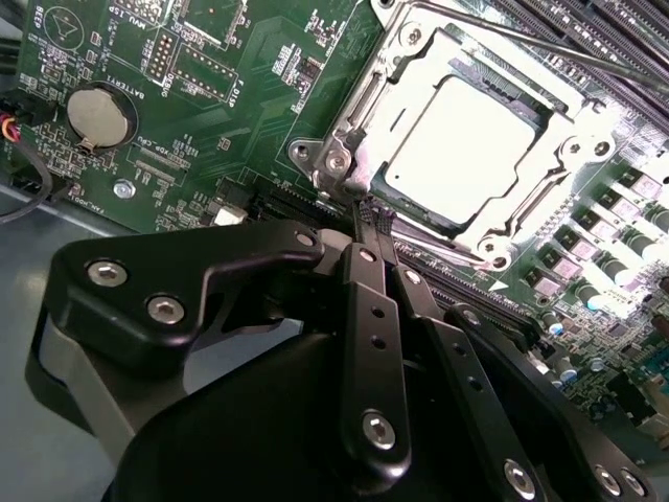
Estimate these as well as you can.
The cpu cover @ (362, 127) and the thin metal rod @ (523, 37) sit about 5.7 cm from each other.
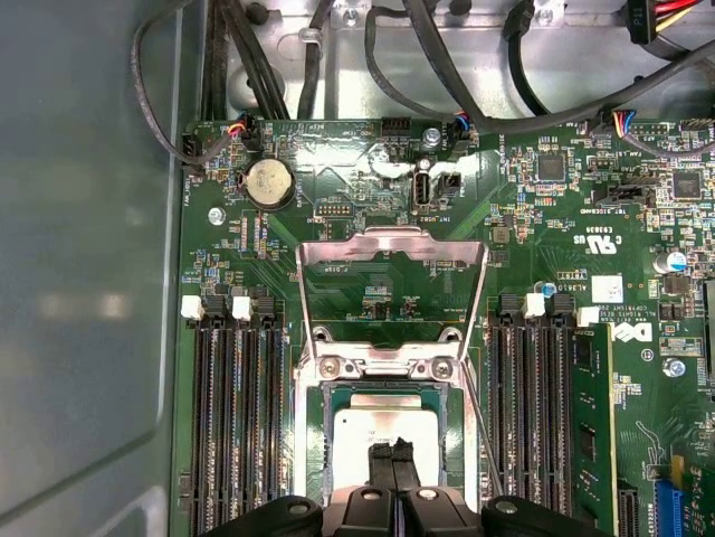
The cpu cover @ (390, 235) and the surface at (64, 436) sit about 11.1 cm from each other.
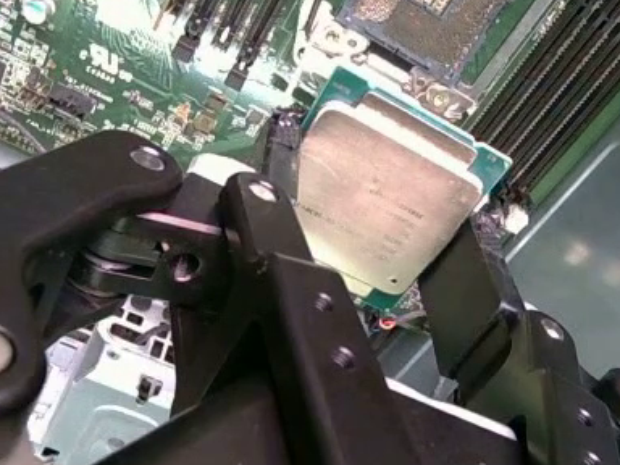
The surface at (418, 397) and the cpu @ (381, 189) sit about 6.4 cm from each other.
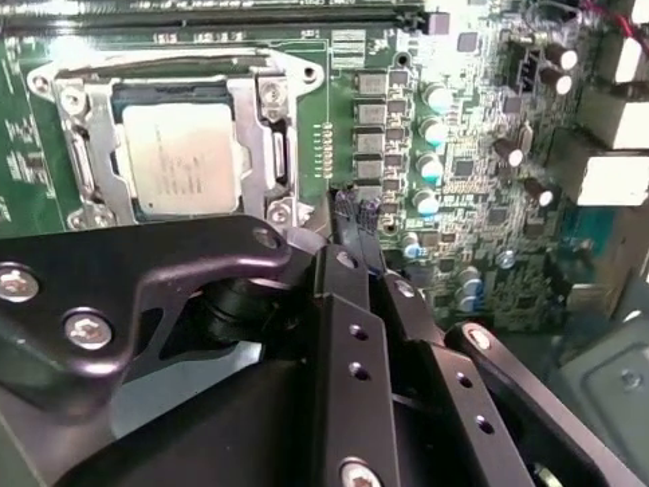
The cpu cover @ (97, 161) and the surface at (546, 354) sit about 20.3 cm from each other.
